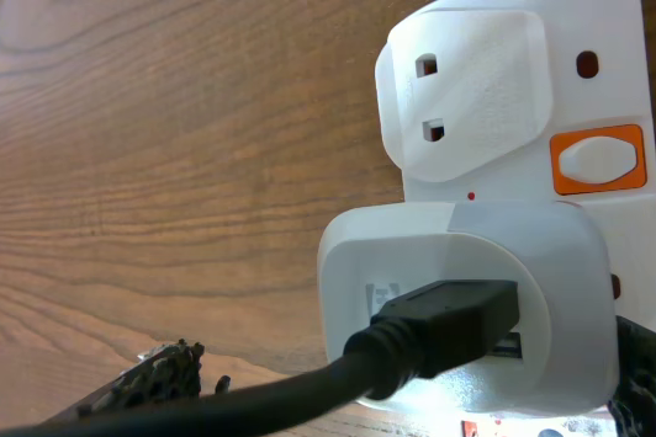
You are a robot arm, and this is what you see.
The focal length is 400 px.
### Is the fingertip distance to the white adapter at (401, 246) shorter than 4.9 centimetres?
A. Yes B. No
A

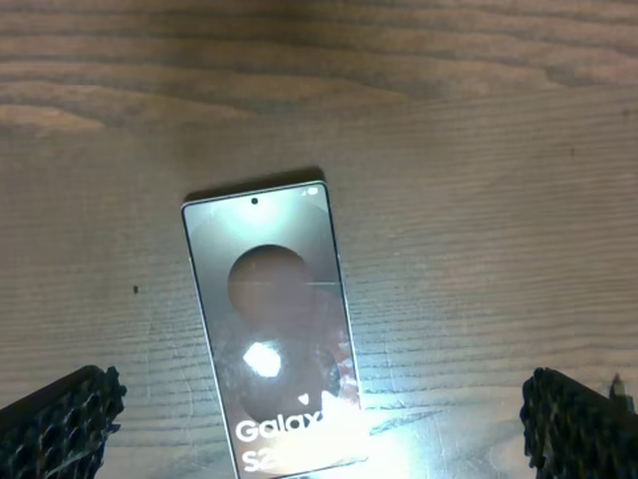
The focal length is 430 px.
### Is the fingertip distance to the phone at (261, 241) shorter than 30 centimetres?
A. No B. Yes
B

